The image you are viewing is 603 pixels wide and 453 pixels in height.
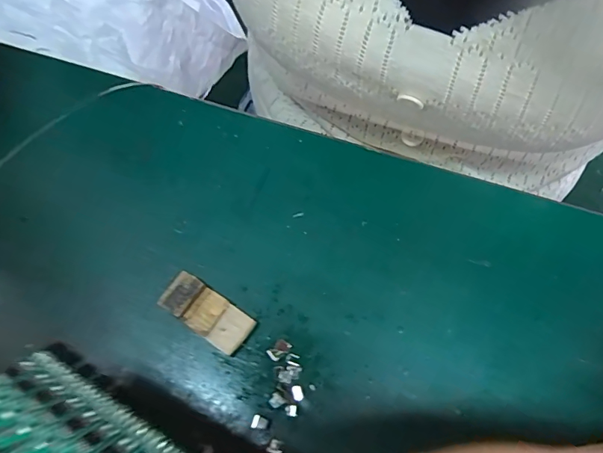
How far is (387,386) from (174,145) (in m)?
0.154

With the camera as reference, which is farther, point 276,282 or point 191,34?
point 191,34

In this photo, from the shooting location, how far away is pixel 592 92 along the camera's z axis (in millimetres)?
199

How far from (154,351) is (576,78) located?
0.223m

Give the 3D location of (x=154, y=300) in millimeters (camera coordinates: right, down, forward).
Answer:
(-63, 33, 193)

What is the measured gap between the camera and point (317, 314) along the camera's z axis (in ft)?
0.608

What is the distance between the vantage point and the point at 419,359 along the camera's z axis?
174 millimetres

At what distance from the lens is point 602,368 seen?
165 millimetres

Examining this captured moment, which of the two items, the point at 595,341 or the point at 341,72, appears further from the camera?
the point at 341,72

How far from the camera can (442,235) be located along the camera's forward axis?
0.653ft

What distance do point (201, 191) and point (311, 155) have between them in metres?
0.055

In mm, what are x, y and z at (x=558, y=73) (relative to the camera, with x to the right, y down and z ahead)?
(119, -70, 199)

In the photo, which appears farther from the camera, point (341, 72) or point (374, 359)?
point (341, 72)

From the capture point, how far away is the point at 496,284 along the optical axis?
0.187m

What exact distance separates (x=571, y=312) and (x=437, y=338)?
0.064 metres

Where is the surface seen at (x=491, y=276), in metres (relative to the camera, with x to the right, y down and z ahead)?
(0.087, 0.023, 0.189)

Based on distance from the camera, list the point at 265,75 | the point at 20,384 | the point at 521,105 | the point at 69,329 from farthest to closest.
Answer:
1. the point at 265,75
2. the point at 521,105
3. the point at 69,329
4. the point at 20,384

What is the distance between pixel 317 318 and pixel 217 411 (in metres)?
0.055

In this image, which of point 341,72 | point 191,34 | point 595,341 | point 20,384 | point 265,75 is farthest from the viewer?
point 191,34

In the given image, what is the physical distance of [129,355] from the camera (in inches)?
7.23

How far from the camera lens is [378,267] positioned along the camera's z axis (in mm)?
192

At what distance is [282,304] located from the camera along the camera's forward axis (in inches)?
7.40

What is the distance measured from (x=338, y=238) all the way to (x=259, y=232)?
0.118 ft
